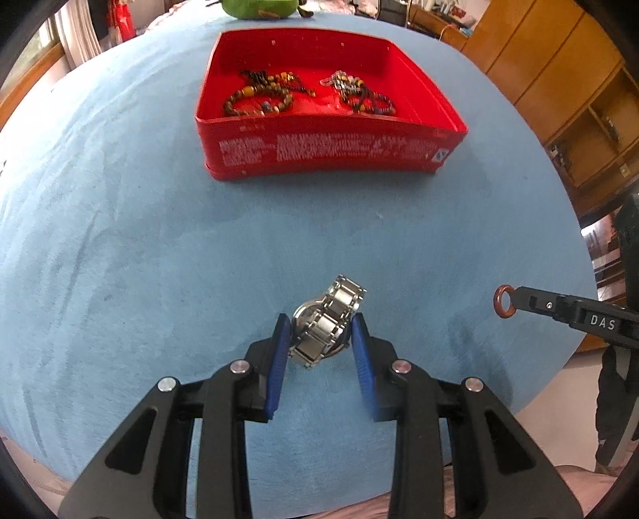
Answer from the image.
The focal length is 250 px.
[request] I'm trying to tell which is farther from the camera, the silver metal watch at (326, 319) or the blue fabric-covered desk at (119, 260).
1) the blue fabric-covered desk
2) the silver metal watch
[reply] 1
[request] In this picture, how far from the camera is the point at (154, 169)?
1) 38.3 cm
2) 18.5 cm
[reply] 2
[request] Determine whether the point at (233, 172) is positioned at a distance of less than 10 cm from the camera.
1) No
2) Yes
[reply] 1
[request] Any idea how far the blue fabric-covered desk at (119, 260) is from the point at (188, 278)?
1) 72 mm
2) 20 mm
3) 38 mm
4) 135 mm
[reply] 1
